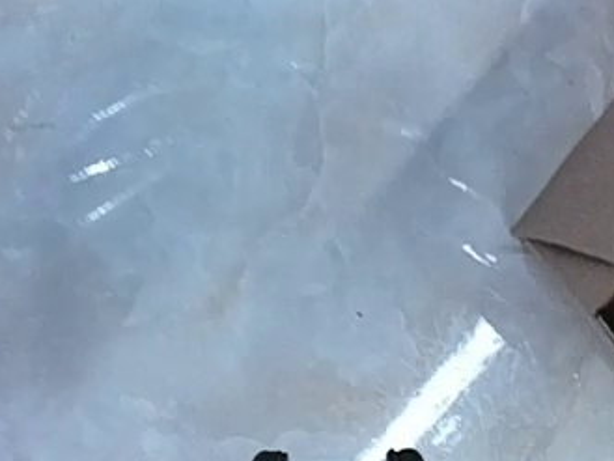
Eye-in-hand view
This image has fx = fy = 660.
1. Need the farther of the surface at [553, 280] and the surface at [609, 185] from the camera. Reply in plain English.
The more distant is the surface at [553, 280].
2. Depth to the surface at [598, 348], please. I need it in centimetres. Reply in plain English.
Roughly 19.0 cm.
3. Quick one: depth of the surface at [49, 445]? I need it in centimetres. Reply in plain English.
17.1 cm or so.
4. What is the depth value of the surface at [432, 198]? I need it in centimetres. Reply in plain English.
Somewhere near 17.7 cm.
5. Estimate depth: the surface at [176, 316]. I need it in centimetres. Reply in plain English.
About 17.2 cm from the camera.
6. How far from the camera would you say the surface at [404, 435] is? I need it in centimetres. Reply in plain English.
The surface at [404, 435] sits about 18.5 cm away.
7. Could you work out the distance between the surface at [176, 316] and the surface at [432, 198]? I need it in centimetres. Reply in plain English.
roughly 7.5 cm
